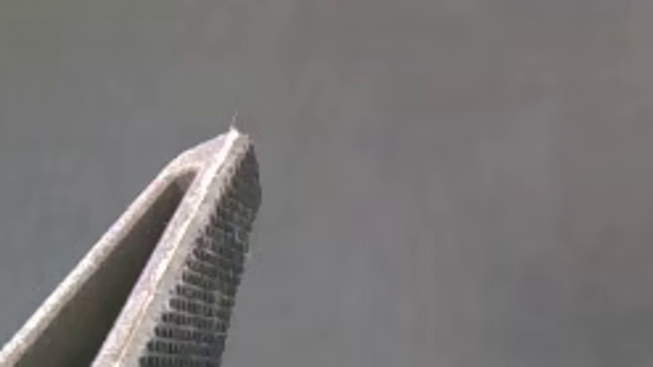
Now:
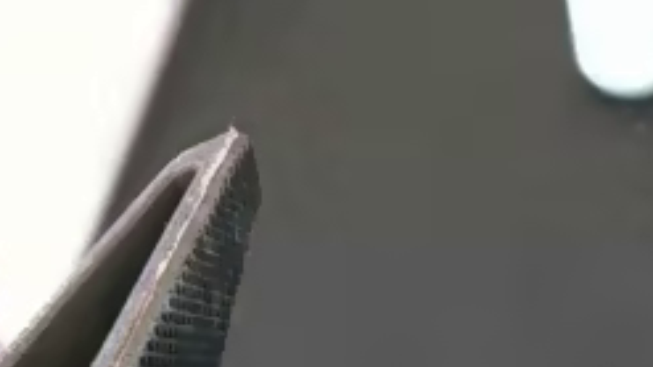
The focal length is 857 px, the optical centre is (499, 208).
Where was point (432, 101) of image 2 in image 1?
out of view
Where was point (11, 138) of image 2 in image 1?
out of view
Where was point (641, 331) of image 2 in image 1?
[523, 206]
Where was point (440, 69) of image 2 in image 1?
out of view
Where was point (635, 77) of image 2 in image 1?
out of view
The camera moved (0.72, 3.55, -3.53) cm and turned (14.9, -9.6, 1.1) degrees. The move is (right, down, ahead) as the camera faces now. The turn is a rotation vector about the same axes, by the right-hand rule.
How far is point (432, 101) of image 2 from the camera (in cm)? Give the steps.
In image 1: out of view, so can't triangulate
Estimated depth ≈ 52.0 cm
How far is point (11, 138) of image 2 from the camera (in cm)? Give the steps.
In image 1: out of view, so can't triangulate
Estimated depth ≈ 45.1 cm
